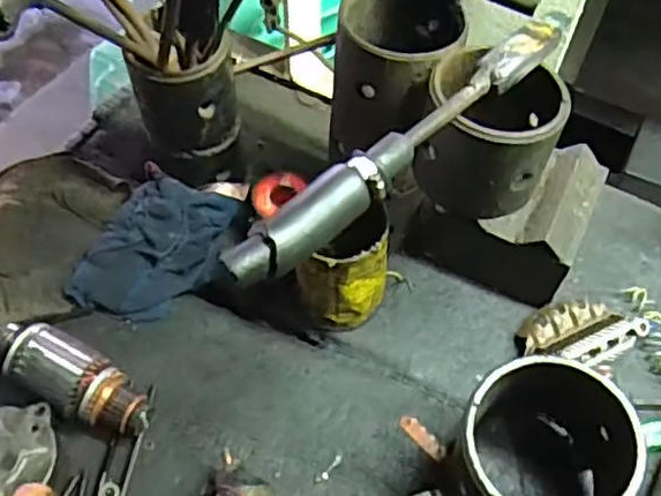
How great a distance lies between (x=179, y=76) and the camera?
0.529m

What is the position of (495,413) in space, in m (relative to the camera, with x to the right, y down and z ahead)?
(0.131, 0.131, 0.560)

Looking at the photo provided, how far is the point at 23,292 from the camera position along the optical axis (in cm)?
60.6

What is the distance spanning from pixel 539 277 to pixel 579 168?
0.325 ft

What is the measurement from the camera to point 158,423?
0.562 m

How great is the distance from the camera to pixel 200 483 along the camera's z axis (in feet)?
1.763

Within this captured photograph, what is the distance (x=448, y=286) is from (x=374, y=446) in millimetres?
159

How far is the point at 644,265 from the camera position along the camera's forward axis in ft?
2.129

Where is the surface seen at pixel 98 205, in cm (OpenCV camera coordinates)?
(-21.2, -3.9, 65.4)

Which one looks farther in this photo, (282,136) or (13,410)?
(282,136)

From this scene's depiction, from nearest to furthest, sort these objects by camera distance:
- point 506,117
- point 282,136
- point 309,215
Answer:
point 309,215
point 506,117
point 282,136

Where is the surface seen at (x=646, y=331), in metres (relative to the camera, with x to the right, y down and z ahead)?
(0.260, 0.069, 0.579)

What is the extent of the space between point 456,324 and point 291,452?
6.89 inches

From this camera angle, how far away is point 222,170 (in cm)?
63.1

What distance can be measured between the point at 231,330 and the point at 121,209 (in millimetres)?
149

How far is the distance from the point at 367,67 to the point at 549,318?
26.4 centimetres

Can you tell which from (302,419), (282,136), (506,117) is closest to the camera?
(506,117)

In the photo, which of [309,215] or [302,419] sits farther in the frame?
[302,419]

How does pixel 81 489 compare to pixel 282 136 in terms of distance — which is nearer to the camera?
pixel 81 489

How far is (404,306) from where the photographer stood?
616 mm

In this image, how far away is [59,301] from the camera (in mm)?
609

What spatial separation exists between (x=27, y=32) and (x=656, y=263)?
223.8 cm

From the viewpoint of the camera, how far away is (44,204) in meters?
0.648
